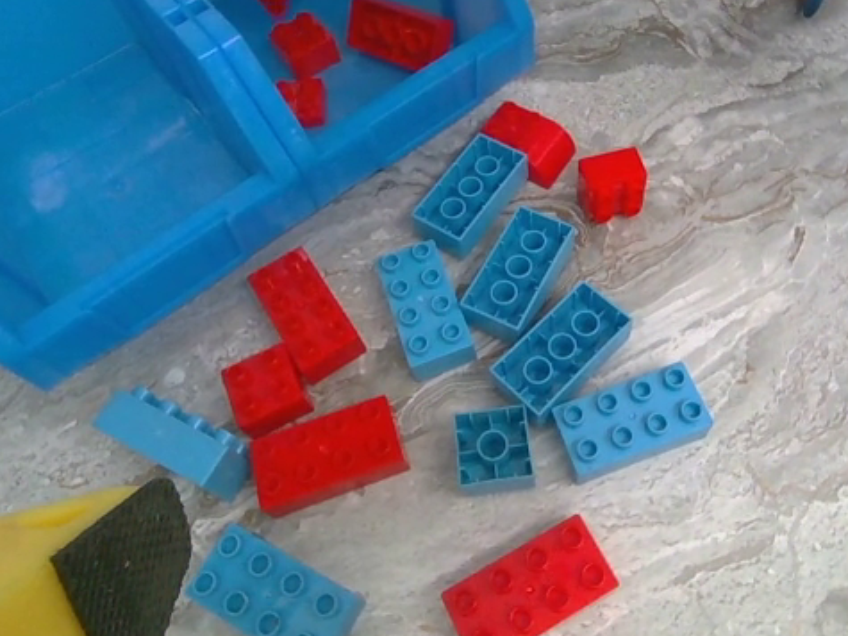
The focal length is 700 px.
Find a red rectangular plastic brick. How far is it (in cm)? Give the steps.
Location: (318, 334)
Endpoints: (279, 331), (334, 298)
Span in the image = √((334 − 279)² + (331 − 298)²) = 64 px
Real span ≈ 3.0 cm
Depth = focal length × real span / span in the image = 700 × 3.0 / 64 = 32.8 cm
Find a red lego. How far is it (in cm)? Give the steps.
Location: (557, 574)
Endpoints: (459, 633), (599, 550)
Span in the image = √((599 − 459)² + (633 − 550)²) = 163 px
Real span ≈ 6.2 cm
Depth = focal length × real span / span in the image = 700 × 6.2 / 163 = 26.6 cm
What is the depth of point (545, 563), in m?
0.28
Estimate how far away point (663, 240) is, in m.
0.37
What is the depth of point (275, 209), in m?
0.35
